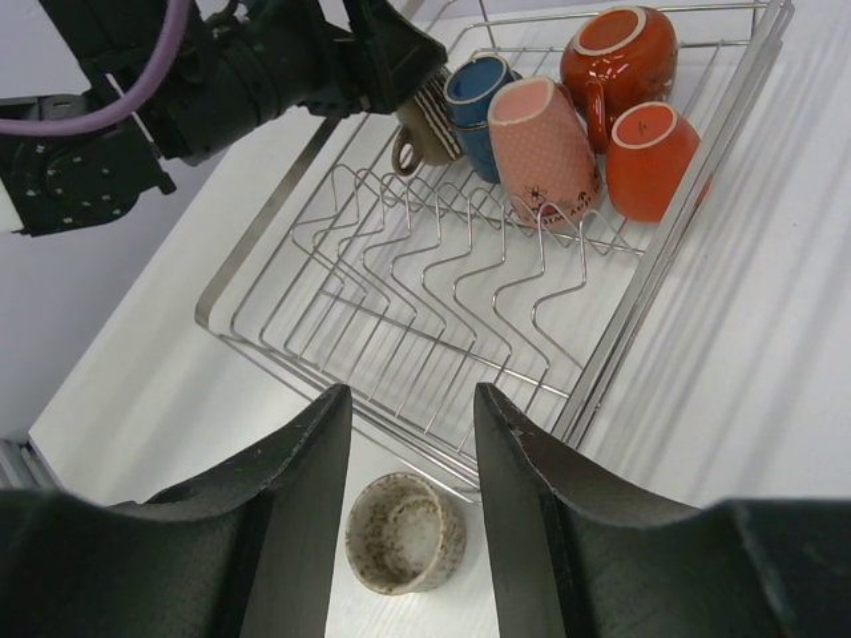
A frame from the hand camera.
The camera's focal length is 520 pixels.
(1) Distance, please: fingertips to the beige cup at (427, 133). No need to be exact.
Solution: 353 millimeters
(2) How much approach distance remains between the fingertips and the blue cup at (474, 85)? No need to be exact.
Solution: 296 millimeters
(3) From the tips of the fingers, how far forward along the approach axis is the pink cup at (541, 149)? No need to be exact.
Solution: 221 millimeters
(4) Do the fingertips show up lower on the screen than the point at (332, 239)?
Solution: Yes
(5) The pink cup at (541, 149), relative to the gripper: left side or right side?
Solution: Right
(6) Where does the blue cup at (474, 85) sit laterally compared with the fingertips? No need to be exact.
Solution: Right 40 millimeters
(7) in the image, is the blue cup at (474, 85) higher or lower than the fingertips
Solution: Higher
